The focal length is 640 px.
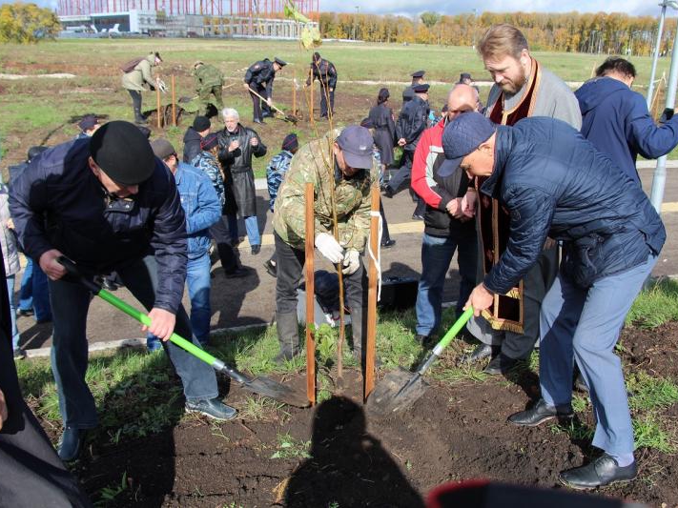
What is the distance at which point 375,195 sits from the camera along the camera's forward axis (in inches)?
145

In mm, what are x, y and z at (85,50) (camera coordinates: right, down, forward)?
(-14713, -11780, 36810)

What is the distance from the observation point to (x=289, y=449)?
12.2ft

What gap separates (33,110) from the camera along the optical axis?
17.2m

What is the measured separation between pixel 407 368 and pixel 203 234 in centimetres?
210

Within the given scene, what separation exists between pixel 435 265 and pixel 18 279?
501 centimetres

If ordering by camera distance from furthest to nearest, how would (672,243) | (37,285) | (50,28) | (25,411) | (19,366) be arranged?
(50,28) → (672,243) → (37,285) → (19,366) → (25,411)

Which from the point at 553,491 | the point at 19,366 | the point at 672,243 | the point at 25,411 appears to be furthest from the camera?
the point at 672,243

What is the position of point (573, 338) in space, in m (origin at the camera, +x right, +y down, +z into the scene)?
(1.23, 0.45, 3.34)

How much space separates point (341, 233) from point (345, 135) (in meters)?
0.82

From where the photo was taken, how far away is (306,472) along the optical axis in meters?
3.52

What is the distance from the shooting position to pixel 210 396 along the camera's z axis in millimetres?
3973

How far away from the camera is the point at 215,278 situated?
7.47 metres

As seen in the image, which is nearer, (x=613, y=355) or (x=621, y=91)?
(x=613, y=355)

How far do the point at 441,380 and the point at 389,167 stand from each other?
927cm

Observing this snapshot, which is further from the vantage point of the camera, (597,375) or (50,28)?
(50,28)

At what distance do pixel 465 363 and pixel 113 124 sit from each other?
2.89 meters

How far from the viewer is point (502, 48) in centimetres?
378

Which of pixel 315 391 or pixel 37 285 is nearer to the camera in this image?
pixel 315 391

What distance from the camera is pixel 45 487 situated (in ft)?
7.31

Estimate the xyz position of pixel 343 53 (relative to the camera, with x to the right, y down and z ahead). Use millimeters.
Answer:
(323, -13683, 43407)

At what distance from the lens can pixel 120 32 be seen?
73129 mm

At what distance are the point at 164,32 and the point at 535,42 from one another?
44.7 m
